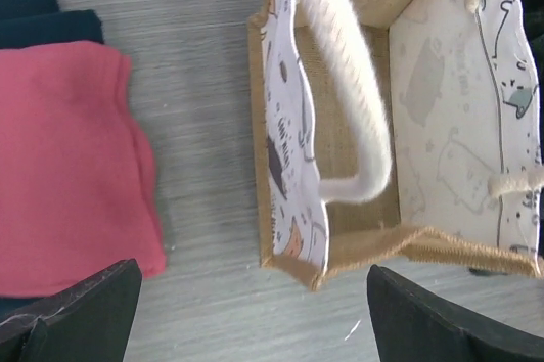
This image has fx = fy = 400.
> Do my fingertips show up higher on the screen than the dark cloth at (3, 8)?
No
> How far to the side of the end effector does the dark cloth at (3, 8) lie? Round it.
Left by 8 inches
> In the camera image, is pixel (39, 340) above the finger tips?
No
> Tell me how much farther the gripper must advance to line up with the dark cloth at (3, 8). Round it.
9 inches
